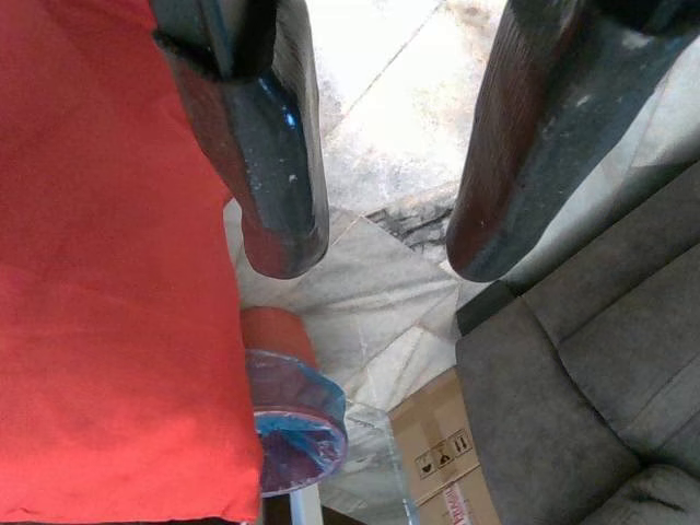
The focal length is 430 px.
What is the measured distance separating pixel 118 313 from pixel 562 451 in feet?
2.136

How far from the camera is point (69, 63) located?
0.365 metres

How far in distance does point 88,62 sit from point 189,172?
13.4cm

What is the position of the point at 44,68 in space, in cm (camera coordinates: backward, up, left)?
(-33.3, 15.6, 23.9)

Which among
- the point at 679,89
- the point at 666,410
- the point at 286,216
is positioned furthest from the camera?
the point at 679,89

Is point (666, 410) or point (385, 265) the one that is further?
point (385, 265)

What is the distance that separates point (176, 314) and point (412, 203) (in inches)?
21.09

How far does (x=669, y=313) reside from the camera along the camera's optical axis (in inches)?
23.67

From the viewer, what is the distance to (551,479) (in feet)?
2.116

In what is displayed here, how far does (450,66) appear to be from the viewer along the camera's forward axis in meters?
0.621

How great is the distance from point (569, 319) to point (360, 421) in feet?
2.139

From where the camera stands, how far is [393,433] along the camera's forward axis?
45.31 inches

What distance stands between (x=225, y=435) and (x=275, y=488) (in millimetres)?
586

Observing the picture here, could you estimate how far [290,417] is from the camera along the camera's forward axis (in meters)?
0.659

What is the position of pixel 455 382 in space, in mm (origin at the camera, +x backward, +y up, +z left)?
(-1055, -276, -252)

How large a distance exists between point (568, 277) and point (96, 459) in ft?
2.517

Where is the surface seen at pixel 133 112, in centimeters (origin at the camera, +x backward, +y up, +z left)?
(-40.3, 14.7, 20.4)

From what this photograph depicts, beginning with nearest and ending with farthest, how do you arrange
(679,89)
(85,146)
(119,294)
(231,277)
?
(119,294), (85,146), (231,277), (679,89)

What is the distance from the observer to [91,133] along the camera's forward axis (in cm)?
33.6

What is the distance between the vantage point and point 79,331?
0.817 ft

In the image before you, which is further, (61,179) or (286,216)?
(61,179)

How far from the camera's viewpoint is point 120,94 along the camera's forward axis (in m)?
0.404

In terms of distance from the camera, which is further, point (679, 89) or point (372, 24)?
point (679, 89)
